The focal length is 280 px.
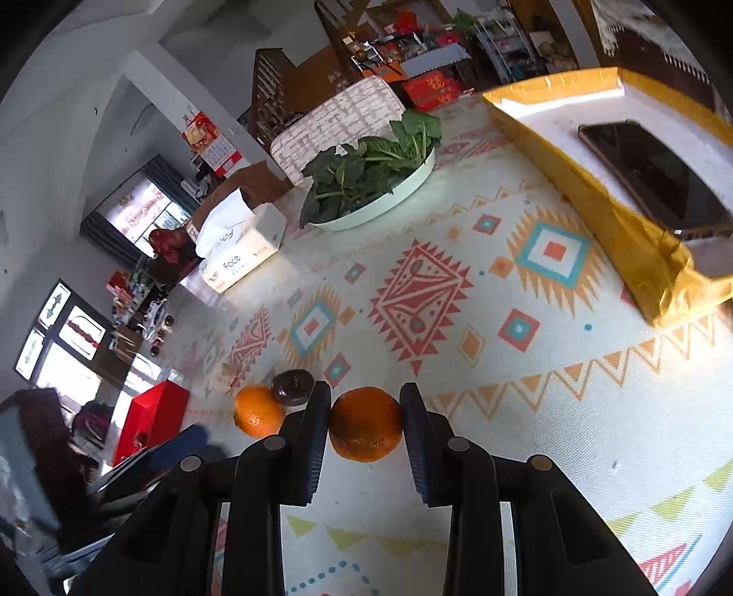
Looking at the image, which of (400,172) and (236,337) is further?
(236,337)

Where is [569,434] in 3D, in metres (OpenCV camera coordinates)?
(0.083, 0.047, 0.083)

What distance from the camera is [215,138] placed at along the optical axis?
1.919 metres

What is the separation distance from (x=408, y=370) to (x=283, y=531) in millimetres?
123

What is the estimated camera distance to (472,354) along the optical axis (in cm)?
13.2

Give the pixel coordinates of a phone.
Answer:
(655, 175)

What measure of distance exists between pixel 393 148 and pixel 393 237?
9.9 centimetres

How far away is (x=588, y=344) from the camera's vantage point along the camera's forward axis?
3.79 inches

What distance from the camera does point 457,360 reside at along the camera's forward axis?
13.5 cm

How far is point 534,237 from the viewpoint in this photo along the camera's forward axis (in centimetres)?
14.5

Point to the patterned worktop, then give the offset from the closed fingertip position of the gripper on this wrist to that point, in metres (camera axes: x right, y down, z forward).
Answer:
(527, 412), offset (0.069, 0.004, -0.030)

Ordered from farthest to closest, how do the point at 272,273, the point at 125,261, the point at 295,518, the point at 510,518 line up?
the point at 125,261
the point at 272,273
the point at 295,518
the point at 510,518

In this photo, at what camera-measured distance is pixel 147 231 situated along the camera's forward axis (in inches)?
180.33

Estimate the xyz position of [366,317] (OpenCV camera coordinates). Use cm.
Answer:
(0.3, 0.1, 19.2)

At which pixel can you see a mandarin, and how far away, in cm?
[365, 423], 9.9 cm

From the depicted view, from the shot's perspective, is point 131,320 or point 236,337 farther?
point 131,320

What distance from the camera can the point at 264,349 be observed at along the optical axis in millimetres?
247

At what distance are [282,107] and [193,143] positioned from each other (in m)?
1.779

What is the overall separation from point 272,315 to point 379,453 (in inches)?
8.15

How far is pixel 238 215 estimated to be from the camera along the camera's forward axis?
35.7 centimetres
